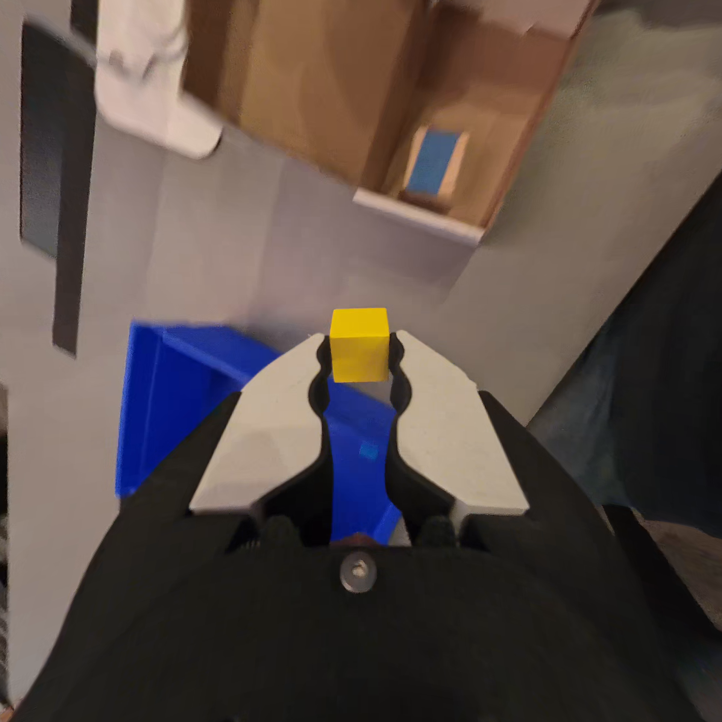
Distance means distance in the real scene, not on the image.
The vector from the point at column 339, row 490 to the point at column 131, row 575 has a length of 34.6 cm.
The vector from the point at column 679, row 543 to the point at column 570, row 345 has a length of 116.9 cm.
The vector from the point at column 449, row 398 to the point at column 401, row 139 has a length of 26.8 cm.
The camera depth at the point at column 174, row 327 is 29.3 cm.
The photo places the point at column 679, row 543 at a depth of 92.1 cm.
